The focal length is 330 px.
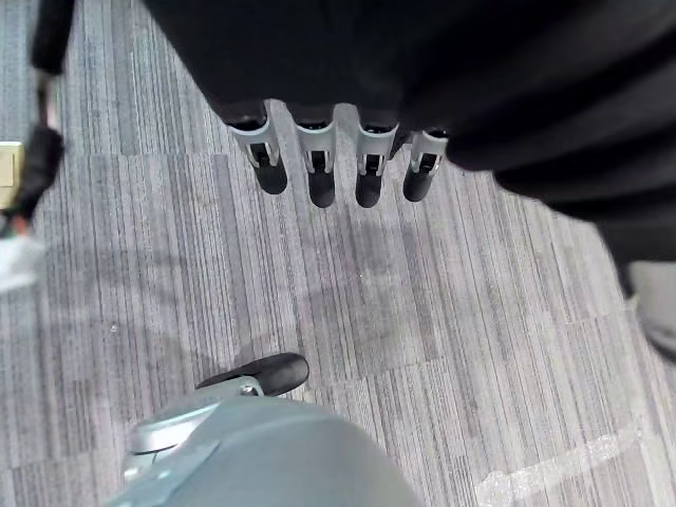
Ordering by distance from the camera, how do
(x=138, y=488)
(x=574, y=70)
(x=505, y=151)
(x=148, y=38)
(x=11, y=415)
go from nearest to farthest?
1. (x=574, y=70)
2. (x=505, y=151)
3. (x=138, y=488)
4. (x=11, y=415)
5. (x=148, y=38)

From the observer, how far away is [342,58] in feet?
0.216

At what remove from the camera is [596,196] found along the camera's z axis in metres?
0.092

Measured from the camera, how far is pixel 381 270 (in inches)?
27.50

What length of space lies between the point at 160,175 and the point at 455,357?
68.0 cm

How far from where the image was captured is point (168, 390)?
0.538 metres

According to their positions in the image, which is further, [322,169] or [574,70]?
[322,169]

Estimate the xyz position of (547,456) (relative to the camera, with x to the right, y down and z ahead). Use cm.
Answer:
(45.2, 41.3, 75.5)

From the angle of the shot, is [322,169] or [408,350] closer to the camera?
[322,169]

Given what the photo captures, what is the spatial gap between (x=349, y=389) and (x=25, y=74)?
2.569 ft

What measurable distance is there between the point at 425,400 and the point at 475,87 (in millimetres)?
694

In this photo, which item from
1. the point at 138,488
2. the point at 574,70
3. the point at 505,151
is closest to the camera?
the point at 574,70

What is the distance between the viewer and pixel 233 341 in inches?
22.83

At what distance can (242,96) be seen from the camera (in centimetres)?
8.4

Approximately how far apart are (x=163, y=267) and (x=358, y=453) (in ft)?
1.673

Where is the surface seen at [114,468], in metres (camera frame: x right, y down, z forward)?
(-0.349, 0.293, 0.500)

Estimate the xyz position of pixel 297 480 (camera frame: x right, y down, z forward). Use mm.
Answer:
(-21, 89, 144)

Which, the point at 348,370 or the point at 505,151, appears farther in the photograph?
the point at 348,370

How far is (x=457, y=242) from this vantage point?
0.777 m

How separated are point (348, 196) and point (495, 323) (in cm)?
44.7

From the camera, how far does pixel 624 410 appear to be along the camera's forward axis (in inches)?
34.02

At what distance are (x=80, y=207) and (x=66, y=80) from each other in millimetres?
229

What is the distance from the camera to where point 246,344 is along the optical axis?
1.920 feet
